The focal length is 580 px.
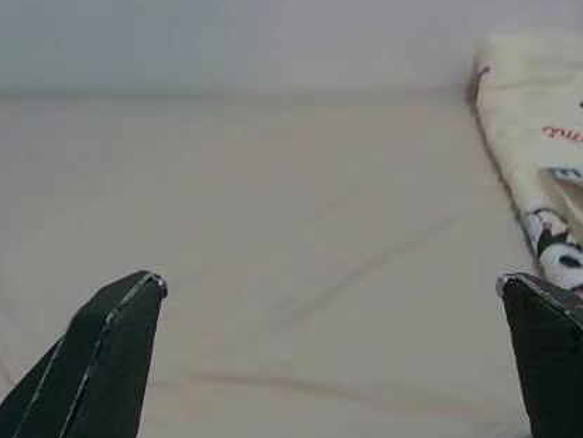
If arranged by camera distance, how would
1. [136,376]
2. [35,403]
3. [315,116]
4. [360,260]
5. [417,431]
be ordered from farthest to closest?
[315,116]
[360,260]
[417,431]
[136,376]
[35,403]

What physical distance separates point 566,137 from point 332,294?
16.14 inches

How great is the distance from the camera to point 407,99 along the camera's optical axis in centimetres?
89.8

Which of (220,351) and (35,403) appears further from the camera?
(220,351)

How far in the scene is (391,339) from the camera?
0.545 meters

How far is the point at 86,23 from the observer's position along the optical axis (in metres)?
0.838

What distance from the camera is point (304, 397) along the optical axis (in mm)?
496

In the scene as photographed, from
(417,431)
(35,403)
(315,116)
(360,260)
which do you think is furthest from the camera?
(315,116)

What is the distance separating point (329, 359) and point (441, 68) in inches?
22.27

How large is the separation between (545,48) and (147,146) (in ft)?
2.025

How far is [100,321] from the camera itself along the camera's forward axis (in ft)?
0.279

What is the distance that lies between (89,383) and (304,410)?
0.436 m

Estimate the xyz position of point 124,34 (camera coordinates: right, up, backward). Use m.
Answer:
(-0.244, 0.271, -0.848)

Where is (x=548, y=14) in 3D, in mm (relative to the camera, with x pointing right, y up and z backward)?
(389, 309, -867)

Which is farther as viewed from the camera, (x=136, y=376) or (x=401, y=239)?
(x=401, y=239)

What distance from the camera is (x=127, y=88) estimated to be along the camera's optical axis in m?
0.896

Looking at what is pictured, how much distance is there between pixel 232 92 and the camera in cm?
89.9

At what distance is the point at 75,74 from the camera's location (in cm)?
88.1

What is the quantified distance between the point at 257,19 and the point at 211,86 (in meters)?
0.128

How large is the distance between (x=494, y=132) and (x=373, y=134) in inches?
6.60

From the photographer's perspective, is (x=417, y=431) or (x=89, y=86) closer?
(x=417, y=431)

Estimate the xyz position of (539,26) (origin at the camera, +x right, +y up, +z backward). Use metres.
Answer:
(0.380, 0.295, -0.876)

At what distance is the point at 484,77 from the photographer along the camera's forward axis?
2.886ft
